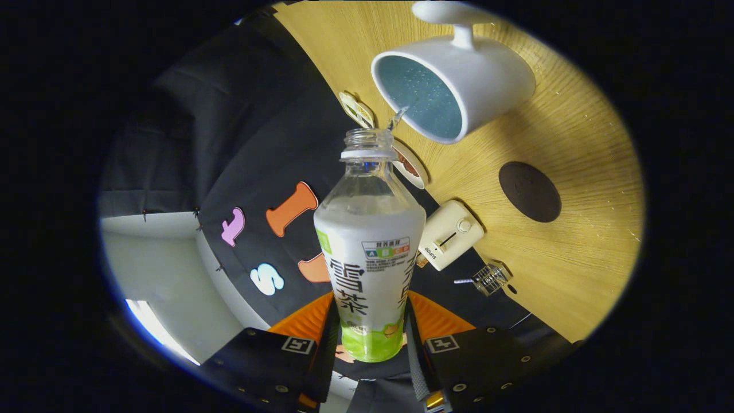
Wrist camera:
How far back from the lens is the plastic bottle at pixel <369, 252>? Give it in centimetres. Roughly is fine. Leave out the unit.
8
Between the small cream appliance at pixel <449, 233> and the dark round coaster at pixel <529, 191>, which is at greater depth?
small cream appliance
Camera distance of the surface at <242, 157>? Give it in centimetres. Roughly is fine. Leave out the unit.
92
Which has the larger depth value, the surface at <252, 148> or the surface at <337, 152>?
surface at <252, 148>
